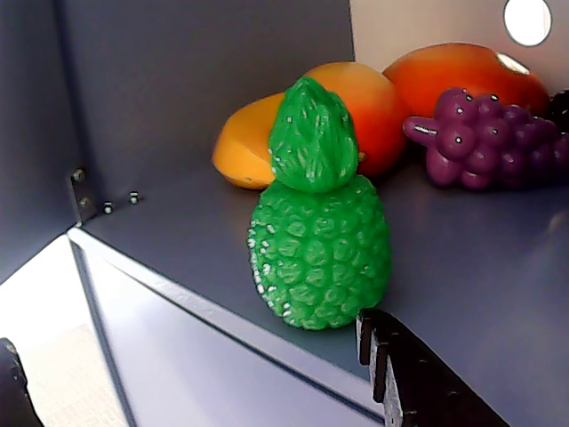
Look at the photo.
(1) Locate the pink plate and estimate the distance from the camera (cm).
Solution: Can't see any pink plate.
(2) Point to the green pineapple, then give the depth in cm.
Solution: (318, 232), 15.2 cm
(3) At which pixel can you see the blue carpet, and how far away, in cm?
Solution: Not visible.
